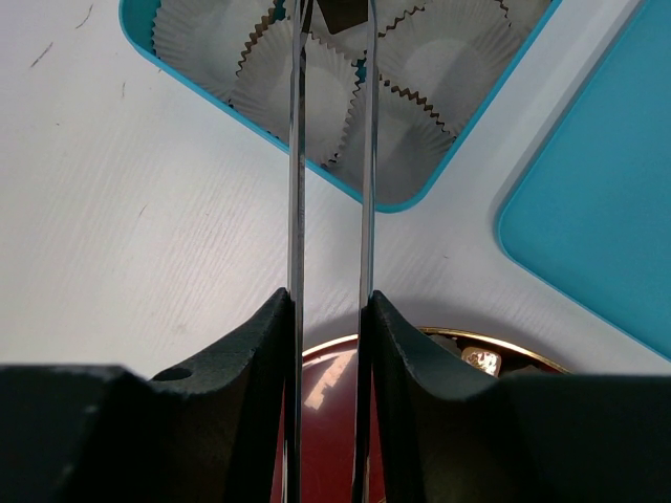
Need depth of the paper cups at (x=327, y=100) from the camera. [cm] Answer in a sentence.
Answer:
The paper cups at (x=327, y=100) is at a depth of 24.7 cm.
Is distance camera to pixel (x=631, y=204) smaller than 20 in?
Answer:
yep
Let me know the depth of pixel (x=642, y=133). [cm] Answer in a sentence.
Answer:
The estimated depth of pixel (x=642, y=133) from the camera is 22.8 cm.
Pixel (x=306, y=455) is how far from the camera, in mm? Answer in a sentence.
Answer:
The depth of pixel (x=306, y=455) is 273 mm.
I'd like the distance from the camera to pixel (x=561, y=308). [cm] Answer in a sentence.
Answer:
Looking through the camera, pixel (x=561, y=308) is about 24.4 cm away.
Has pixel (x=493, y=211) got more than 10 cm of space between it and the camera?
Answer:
yep
